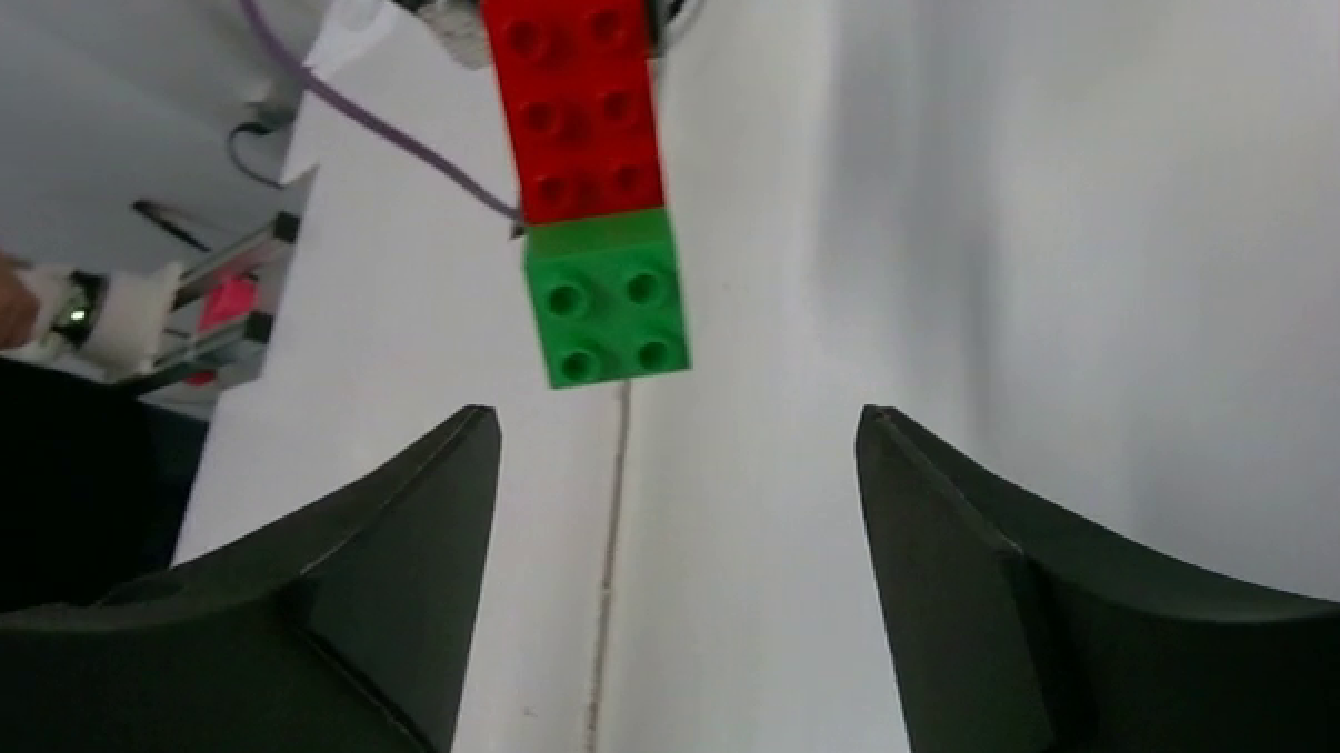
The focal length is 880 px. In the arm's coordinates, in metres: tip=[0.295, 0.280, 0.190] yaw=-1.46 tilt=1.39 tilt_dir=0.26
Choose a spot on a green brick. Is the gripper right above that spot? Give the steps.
Green brick: at (603, 276)
Where the gripper would land: (1087, 587)
Gap right in the image ≈ -0.021 m
Gap up in the image ≈ 0.039 m
Image right, in the arm's axes = (cos(yaw), sin(yaw)) = (cos(-1.46), sin(-1.46)) = (0.111, -0.994)
Image up, in the arm's axes = (-sin(yaw), cos(yaw)) = (0.994, 0.111)
Move = gap right × image right + gap up × image up = -0.021 × (0.111, -0.994) + 0.039 × (0.994, 0.111) = (0.036, 0.025) m
New position = tip + move = (0.295, 0.280) + (0.036, 0.025) = (0.331, 0.305) m
Length of the move = √(0.036² + 0.025²) = 0.044 m
Lined up (within 0.02 m)? 0.044 ≥ 0.02, so no
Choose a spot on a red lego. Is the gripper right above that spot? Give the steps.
Red lego: at (570, 41)
Where the gripper would land: (1087, 587)
Gap right in the image ≈ -0.009 m
Gap up in the image ≈ 0.080 m
Image right, in the arm's axes = (cos(yaw), sin(yaw)) = (cos(-1.46), sin(-1.46)) = (0.111, -0.994)
Image up, in the arm's axes = (-sin(yaw), cos(yaw)) = (0.994, 0.111)
Move = gap right × image right + gap up × image up = -0.009 × (0.111, -0.994) + 0.080 × (0.994, 0.111) = (0.079, 0.018) m
New position = tip + move = (0.295, 0.280) + (0.079, 0.018) = (0.374, 0.298) m
Length of the move = √(0.079² + 0.018²) = 0.081 m
Lined up (within 0.02 m)? 0.081 ≥ 0.02, so no
